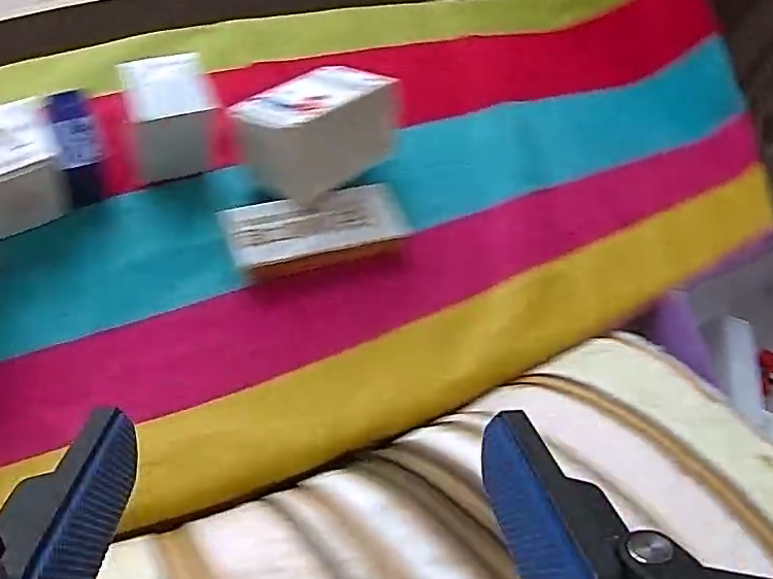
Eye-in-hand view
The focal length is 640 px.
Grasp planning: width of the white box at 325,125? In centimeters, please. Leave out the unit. 5.5
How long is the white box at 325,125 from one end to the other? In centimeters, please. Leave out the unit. 7.7
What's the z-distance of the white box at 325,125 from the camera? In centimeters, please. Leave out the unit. 27.0
